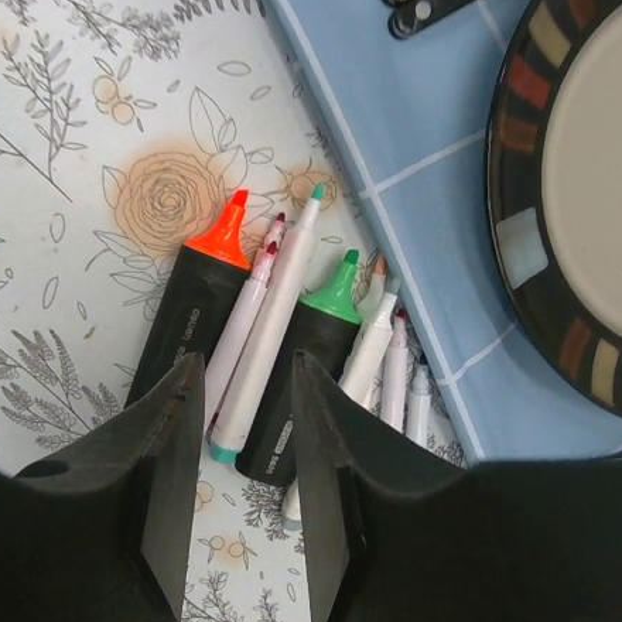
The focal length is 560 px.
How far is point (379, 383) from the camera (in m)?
0.237
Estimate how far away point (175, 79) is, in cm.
20.9
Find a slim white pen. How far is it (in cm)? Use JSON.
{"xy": [245, 390], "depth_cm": 20.7}
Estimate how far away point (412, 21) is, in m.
0.212
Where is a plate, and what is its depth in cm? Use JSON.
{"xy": [597, 136], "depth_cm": 22.8}
